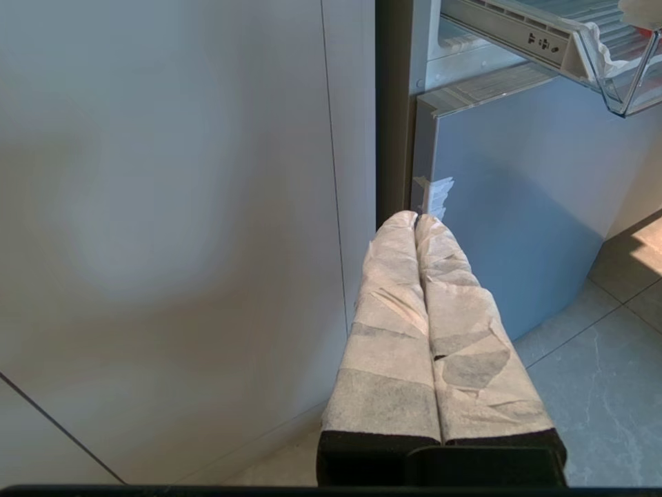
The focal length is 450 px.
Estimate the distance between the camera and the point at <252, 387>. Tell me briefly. The depth is 838mm.
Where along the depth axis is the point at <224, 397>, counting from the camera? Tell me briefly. That's 814mm.
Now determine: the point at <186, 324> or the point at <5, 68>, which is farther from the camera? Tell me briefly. The point at <186, 324> is the farther one.
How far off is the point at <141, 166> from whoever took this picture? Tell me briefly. I'd say 488mm.
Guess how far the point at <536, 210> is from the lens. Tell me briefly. Roughly 796mm from the viewpoint.
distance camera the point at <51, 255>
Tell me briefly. 502mm.
